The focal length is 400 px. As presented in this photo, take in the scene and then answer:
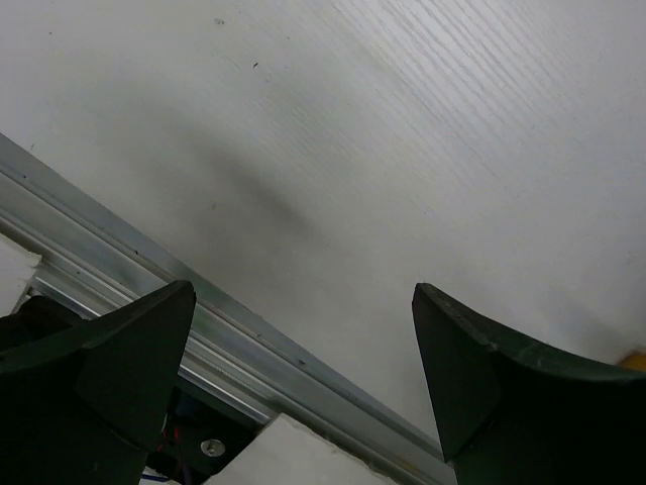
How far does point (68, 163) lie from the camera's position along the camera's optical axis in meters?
0.24

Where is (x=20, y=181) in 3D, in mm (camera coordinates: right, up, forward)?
(-193, 43, 257)

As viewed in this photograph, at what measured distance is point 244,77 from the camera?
0.22m

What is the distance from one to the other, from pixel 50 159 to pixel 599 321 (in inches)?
15.22

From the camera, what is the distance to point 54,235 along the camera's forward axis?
0.897 feet

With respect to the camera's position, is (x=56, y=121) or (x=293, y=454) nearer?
(x=56, y=121)

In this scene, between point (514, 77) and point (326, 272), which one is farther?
point (326, 272)

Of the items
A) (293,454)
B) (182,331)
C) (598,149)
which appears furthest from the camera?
(293,454)

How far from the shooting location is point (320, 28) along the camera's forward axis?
213mm

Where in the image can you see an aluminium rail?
(202, 303)

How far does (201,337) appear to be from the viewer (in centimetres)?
30.4

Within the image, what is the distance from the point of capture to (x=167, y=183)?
0.25m

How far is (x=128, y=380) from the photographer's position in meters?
0.10

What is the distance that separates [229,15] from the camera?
0.692 feet

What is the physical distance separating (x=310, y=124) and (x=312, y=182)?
35 mm

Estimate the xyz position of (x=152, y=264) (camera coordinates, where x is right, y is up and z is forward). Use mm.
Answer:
(-116, -13, 282)

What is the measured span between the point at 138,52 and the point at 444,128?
0.18 meters

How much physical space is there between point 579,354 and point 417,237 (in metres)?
0.16
